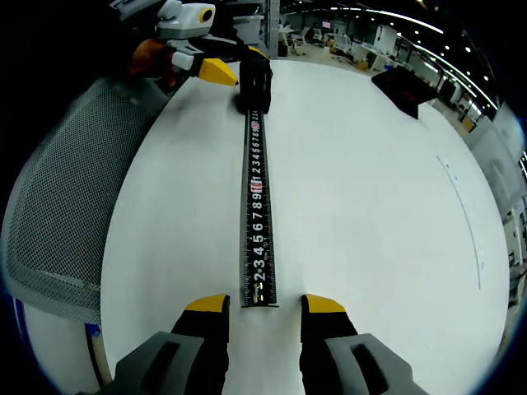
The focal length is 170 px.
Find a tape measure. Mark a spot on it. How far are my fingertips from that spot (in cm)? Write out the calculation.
Where the fingertips would meet: at (270, 288), depth ≈ 12.5 cm
Tape measure: at (258, 281), depth ≈ 12.1 cm
Ahead = object depth - fingertip depth = 12.1 - 12.5 = -0.4 cm
Right of the fingertips ≈ -0.8 cm
Down from the fingertips ≈ -0.8 cm
Straight-line distance = √(ahead² + right² + down²) = √((-0.4)² + (-0.8)² + (-0.8)²) = 1.2 cm
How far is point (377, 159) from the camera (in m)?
0.191
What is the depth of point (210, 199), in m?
0.162
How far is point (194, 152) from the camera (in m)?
0.189
